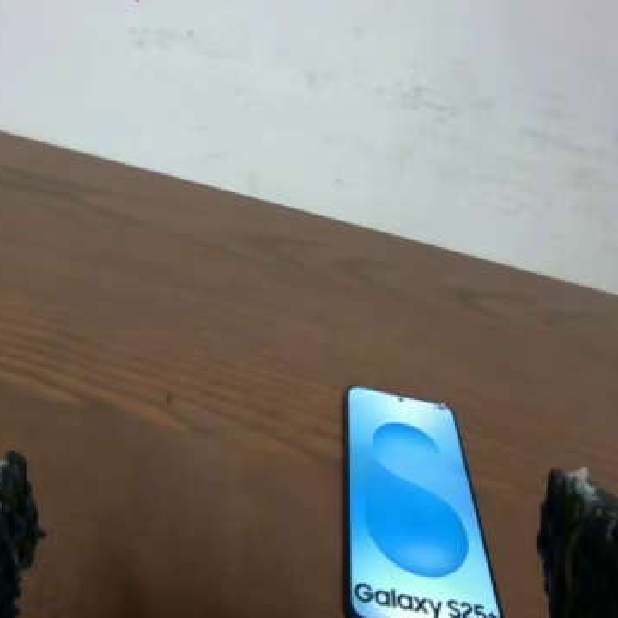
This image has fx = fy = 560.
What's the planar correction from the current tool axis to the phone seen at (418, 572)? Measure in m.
right: 0.060 m, then down: 0.158 m
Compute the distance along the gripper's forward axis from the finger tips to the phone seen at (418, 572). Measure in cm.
11.3 cm
